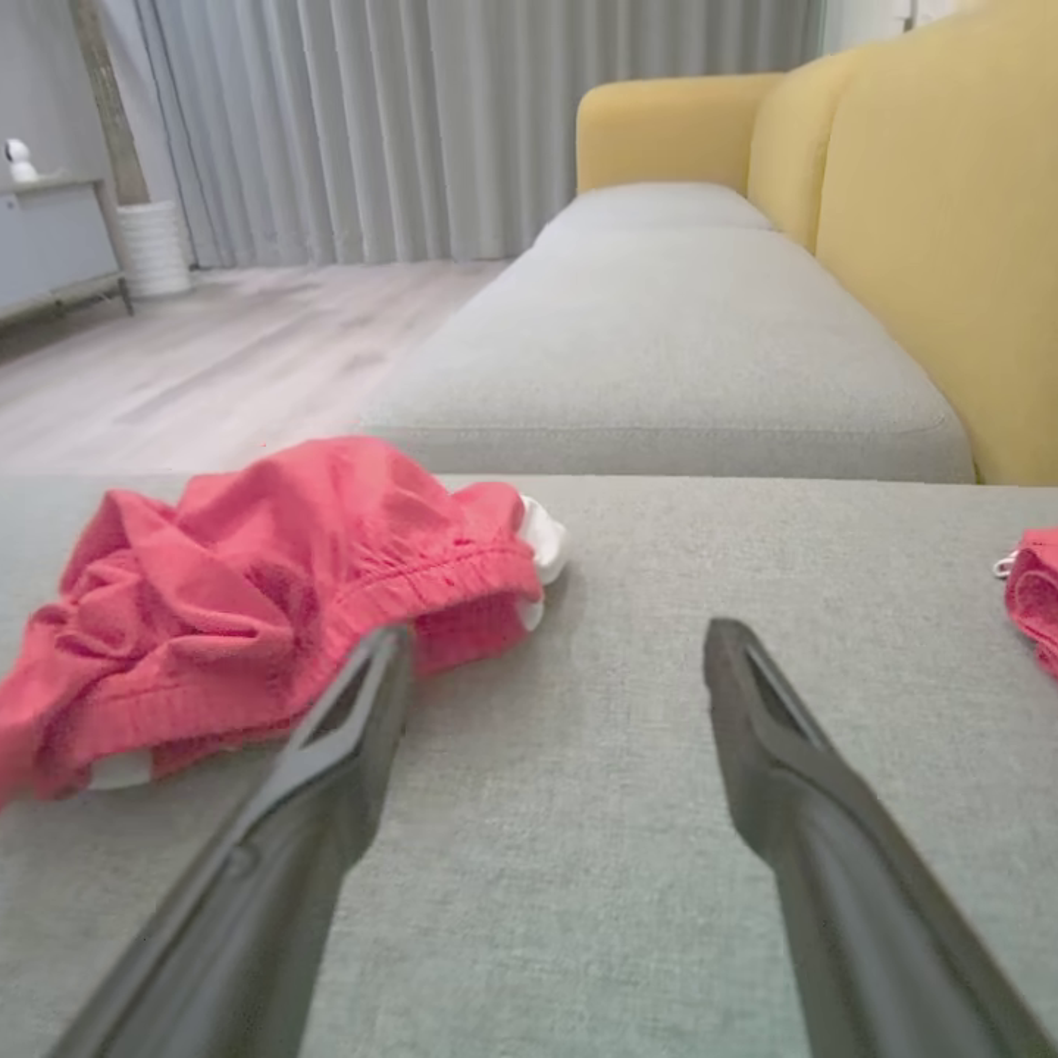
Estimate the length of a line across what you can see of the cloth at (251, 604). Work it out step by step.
Real size: about 15.8 cm
Opposite edges: (14, 664), (520, 538)
Size in pixels = sqrt((520 - 14)^2 + (664 - 538)^2) = 521 px
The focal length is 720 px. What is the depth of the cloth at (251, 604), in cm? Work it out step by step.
Depth = focal length * real size / size in pixels = 720 * 15.8 / 521 = 21.8 cm
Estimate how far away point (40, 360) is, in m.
2.338
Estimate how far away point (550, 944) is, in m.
0.176
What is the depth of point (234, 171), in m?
3.549
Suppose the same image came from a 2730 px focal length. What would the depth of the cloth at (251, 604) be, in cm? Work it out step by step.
Depth = focal length * real size / size in pixels = 2730 * 15.8 / 521 = 82.8 cm
